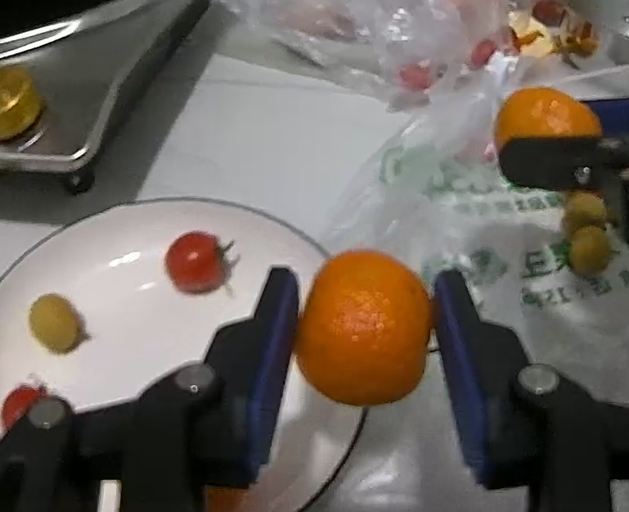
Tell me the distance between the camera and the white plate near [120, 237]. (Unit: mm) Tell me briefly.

241 millimetres or so.

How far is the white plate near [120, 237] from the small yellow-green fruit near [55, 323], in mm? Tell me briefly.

~59 millimetres

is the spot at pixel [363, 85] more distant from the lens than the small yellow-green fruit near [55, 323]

Yes.

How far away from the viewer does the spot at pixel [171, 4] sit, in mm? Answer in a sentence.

I'd estimate 333 millimetres.

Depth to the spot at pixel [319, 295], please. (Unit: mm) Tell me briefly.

119 millimetres, roughly.

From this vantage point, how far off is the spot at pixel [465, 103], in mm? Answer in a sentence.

It's about 301 millimetres away.

